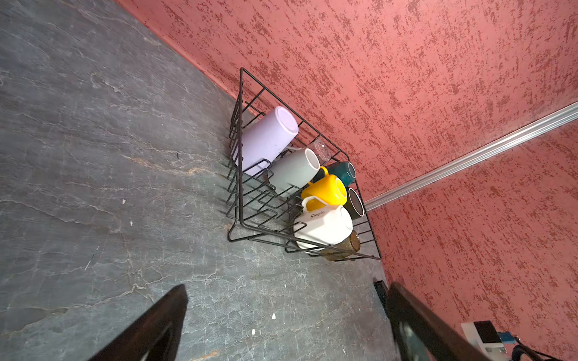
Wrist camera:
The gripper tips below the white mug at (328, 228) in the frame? yes
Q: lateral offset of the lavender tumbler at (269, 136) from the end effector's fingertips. 2.6 cm left
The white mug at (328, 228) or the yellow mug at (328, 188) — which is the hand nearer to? the white mug
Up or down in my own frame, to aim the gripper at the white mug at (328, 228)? down
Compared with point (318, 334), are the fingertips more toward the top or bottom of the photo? top
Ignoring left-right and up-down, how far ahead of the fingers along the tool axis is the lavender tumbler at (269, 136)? 30.4 cm
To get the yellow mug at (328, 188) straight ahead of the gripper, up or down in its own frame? down
